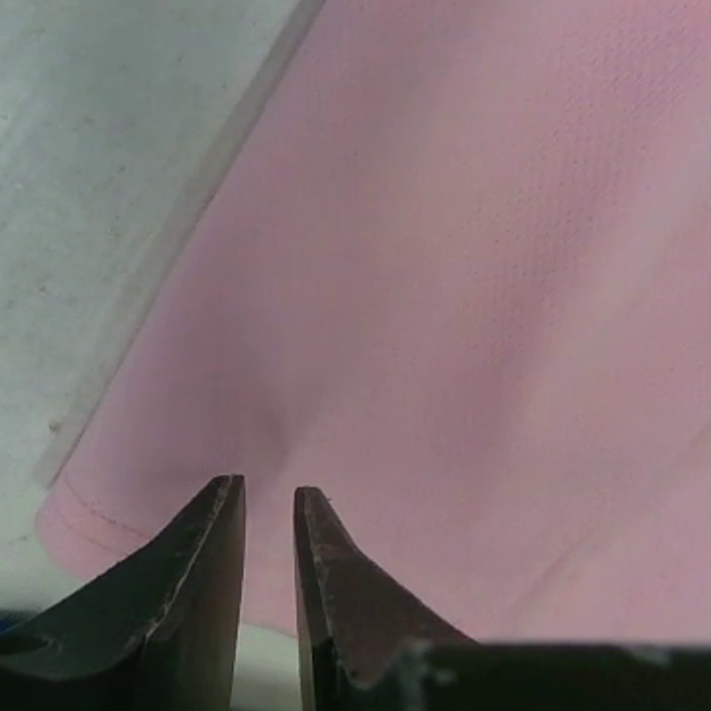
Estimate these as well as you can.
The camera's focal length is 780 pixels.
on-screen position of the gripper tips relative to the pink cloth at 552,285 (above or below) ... below
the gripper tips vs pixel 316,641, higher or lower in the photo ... higher
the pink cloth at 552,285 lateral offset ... 5.8 cm to the right
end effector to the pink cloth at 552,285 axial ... 4.0 cm
